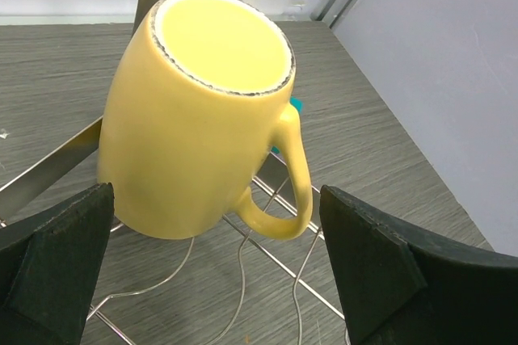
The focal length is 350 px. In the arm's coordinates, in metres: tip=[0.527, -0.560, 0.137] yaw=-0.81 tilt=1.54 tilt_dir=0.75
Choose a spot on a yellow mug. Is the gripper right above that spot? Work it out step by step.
Yellow mug: pixel (200, 114)
Spot straight below the gripper: (216, 195)
Offset right in the picture ≈ -0.021 m
Offset up in the picture ≈ 0.004 m
Picture right, in the arm's axes = (cos(yaw), sin(yaw)) = (cos(-0.81), sin(-0.81)) = (0.689, -0.724)
Picture up, in the arm's axes = (-sin(yaw), cos(yaw)) = (0.724, 0.689)
Move = offset right × picture right + offset up × picture up = -0.021 × (0.689, -0.724) + 0.004 × (0.724, 0.689) = (-0.012, 0.018) m
New position = tip + move = (0.527, -0.560) + (-0.012, 0.018) = (0.515, -0.542) m
Length of the move = √((-0.012)² + 0.018²) = 0.022 m
Lined up (within 0.02 m)? 0.022 ≥ 0.02, so no
